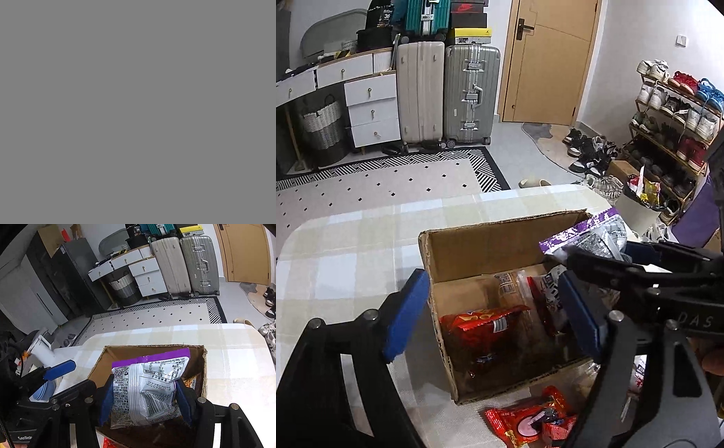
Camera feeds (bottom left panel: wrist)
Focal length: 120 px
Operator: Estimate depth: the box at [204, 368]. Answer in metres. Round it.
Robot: ~0.13 metres.
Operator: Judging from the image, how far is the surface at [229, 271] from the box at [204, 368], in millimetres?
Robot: ~2173 millimetres.
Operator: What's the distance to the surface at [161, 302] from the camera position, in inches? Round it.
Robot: ~61 inches.
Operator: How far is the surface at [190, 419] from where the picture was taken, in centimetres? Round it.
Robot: ~5 centimetres.
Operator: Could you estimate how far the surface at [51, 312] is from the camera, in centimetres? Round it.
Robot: ~274 centimetres.
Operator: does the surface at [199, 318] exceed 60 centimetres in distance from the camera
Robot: Yep.
